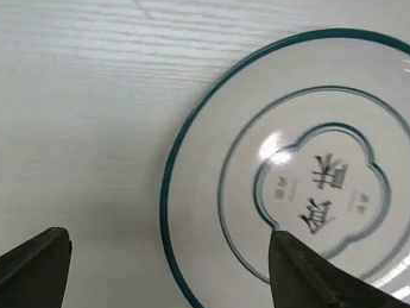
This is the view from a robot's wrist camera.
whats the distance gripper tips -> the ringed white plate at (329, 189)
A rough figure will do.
~15 centimeters
